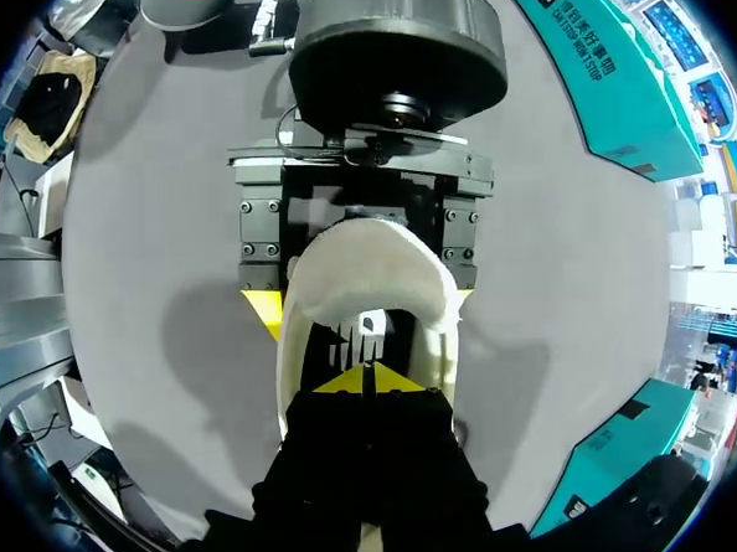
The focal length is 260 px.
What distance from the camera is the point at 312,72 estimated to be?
5.5 cm

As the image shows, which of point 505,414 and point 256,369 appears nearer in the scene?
point 256,369

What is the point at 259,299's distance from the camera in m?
0.12

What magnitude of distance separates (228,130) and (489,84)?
18.6 cm

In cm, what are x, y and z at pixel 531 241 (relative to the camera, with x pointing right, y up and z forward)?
(14.1, 2.9, 19.6)

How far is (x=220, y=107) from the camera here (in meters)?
0.16

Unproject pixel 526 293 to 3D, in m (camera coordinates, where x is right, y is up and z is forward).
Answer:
(0.136, -0.016, 0.197)

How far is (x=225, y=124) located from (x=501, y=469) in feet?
1.40

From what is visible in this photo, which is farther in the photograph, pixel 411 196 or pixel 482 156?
pixel 411 196

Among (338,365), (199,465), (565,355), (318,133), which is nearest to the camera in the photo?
(318,133)

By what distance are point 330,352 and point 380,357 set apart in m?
0.03

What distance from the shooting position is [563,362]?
0.685 ft

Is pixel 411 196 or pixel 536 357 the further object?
pixel 536 357

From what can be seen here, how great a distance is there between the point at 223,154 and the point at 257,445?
0.23 meters

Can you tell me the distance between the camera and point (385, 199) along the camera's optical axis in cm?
17.8

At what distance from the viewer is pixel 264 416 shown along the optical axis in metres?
0.17

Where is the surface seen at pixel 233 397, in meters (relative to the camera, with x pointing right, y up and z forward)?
(-0.103, -0.094, 0.168)

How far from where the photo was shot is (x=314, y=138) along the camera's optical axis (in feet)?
0.35

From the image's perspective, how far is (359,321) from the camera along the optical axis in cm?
13.5

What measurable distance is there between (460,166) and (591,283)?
0.755 feet

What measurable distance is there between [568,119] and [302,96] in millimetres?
316

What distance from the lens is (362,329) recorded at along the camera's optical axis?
0.14m

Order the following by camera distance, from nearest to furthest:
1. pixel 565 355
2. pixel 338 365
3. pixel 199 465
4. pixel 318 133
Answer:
pixel 318 133
pixel 338 365
pixel 199 465
pixel 565 355
